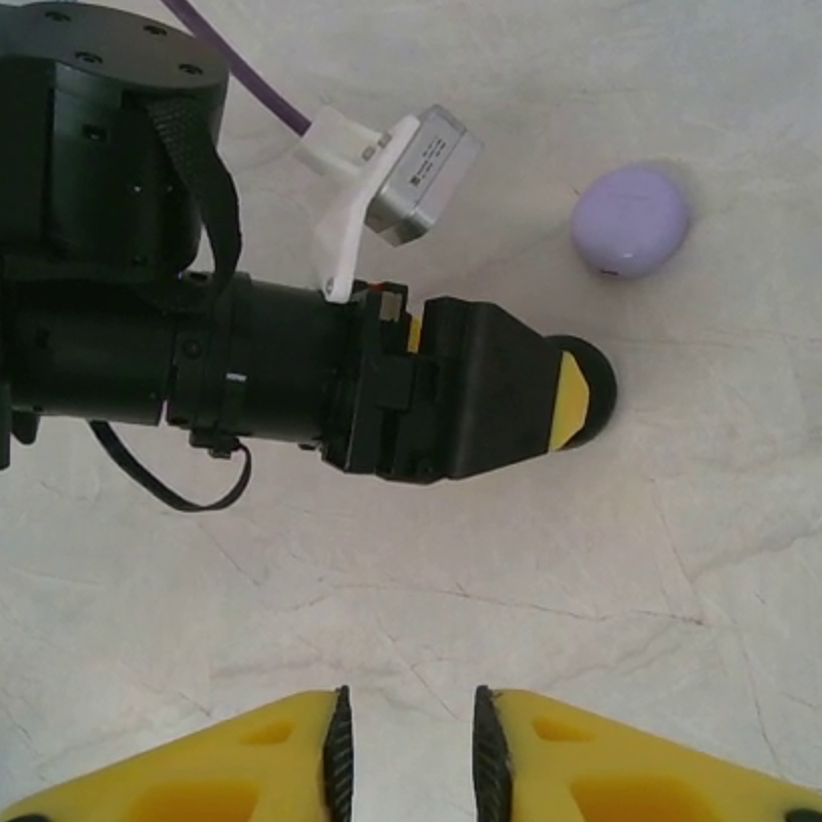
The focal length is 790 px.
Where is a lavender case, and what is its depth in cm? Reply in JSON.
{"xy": [632, 220], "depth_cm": 33.7}
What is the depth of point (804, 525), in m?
0.288
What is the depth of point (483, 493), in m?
0.352
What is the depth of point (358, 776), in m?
0.341
